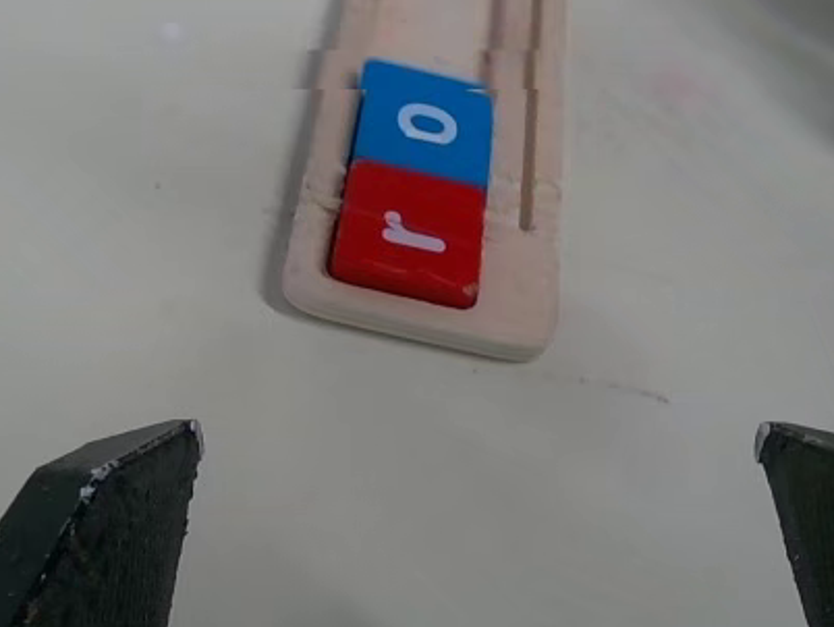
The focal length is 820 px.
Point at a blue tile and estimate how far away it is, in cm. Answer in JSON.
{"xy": [428, 123], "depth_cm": 18.7}
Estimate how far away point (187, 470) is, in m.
0.098
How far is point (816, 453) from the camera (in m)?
0.089
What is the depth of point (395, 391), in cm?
16.0
